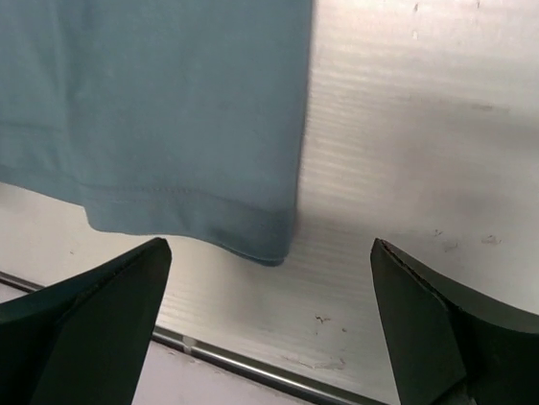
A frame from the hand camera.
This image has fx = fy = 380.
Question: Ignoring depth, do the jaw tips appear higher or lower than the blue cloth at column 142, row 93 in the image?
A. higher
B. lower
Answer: B.

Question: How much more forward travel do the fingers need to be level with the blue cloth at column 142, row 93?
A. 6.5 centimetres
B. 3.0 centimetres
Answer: A.

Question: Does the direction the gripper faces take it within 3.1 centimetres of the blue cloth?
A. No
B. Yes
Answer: A.

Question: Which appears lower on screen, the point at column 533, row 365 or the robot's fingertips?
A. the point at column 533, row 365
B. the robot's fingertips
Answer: A.

